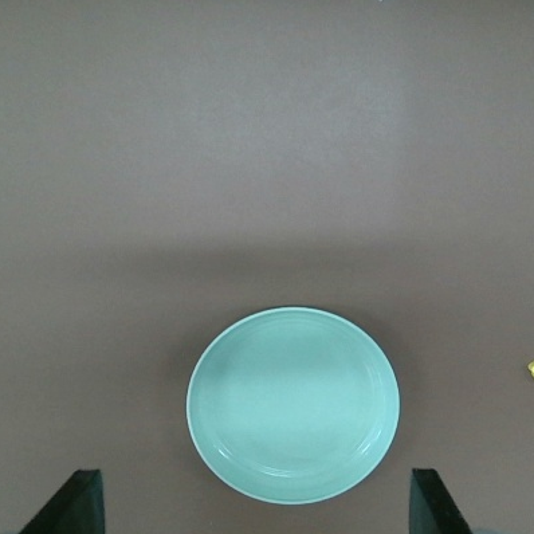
Measure the width of the glossy mint plate @ x=294, y=404 from the image.
(A) 94.4 cm
(B) 9.1 cm
(C) 19.8 cm
(D) 43.2 cm
Answer:
C
Camera distance of the glossy mint plate @ x=294, y=404?
(A) 50.5 cm
(B) 32.1 cm
Answer:
A
